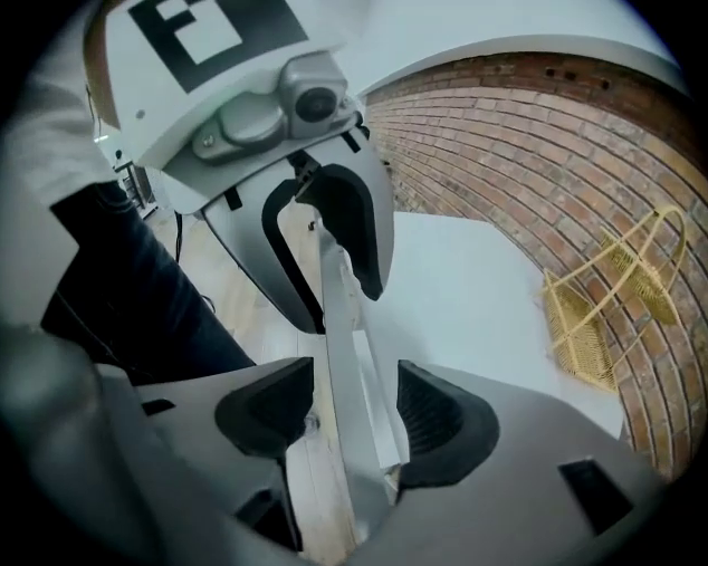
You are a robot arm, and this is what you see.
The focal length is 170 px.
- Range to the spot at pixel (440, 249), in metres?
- 0.342 metres
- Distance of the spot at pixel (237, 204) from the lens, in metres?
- 0.086 metres
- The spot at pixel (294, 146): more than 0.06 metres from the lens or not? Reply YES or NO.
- YES
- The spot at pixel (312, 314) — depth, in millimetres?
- 116 millimetres
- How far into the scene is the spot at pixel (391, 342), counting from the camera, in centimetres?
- 19.5 centimetres
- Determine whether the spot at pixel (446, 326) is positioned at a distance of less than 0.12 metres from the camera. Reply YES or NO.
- NO
